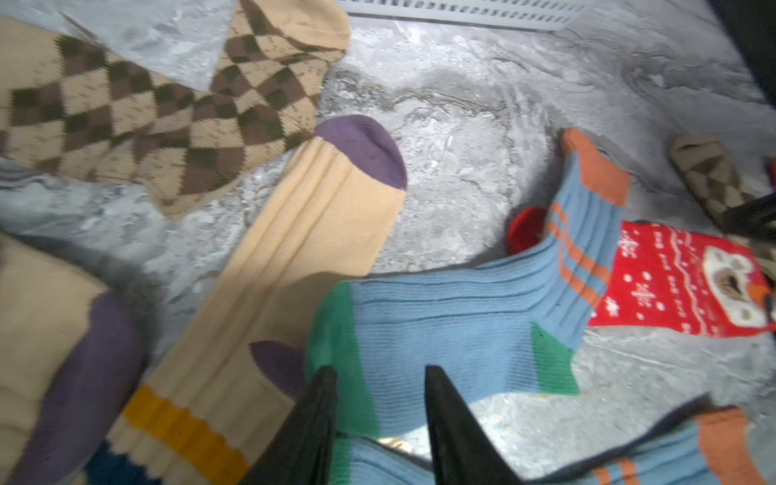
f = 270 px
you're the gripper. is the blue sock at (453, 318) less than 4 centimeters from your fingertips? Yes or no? no
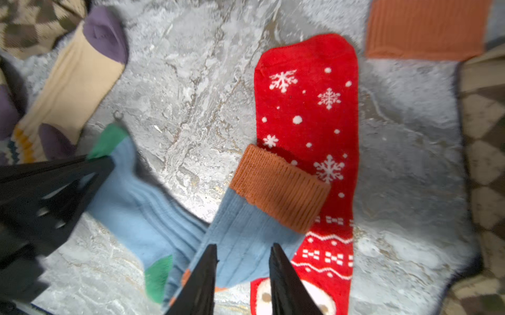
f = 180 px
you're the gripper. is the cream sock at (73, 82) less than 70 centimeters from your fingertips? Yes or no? yes
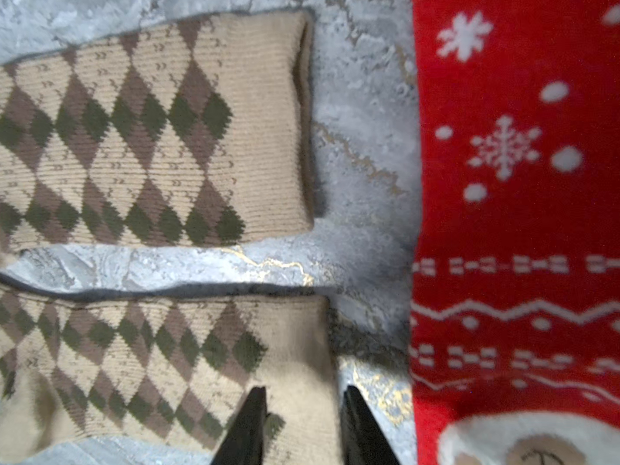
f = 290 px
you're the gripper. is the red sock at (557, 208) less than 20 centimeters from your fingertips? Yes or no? yes
